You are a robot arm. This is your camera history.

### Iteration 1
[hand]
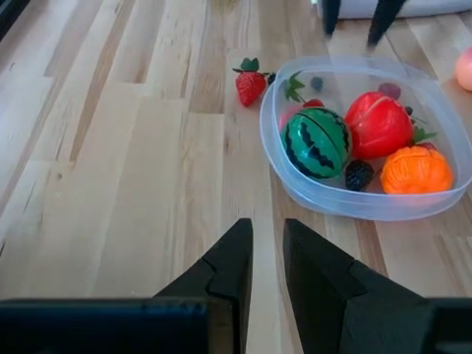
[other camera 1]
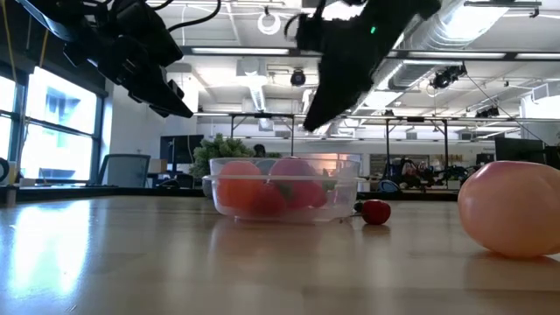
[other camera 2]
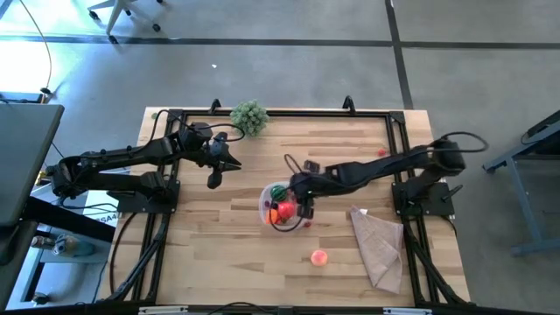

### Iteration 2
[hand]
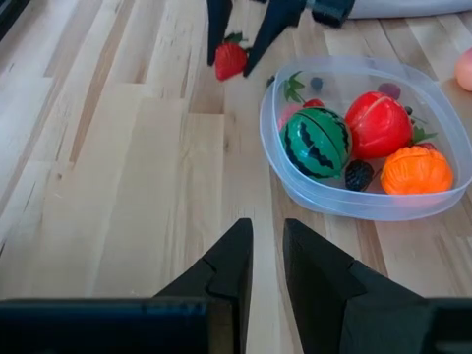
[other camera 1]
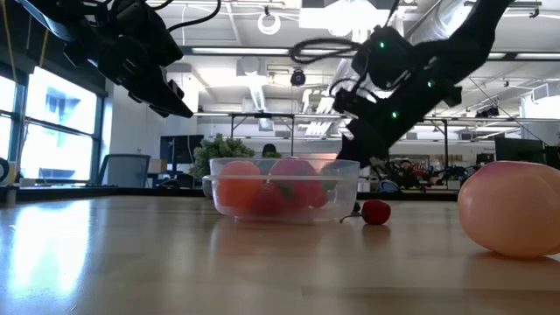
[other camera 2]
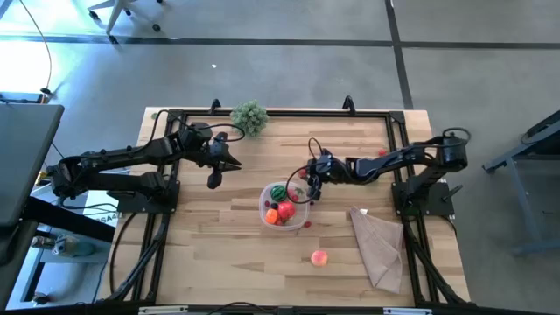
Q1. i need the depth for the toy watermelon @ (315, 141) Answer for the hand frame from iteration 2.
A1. 23.9cm

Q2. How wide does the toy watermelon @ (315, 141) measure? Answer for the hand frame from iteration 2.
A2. 5.1cm

